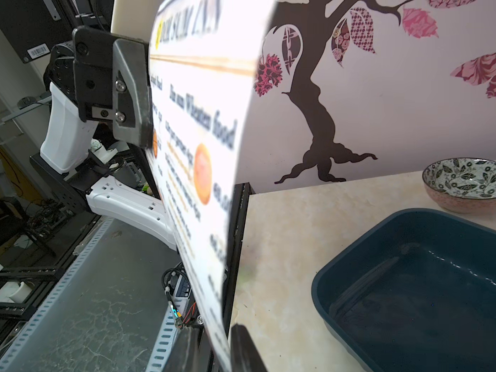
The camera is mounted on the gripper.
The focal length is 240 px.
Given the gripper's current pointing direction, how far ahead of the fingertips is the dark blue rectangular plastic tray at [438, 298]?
About 18.4 centimeters

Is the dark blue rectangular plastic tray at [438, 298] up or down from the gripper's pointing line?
Down

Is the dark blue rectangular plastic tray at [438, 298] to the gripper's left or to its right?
Right

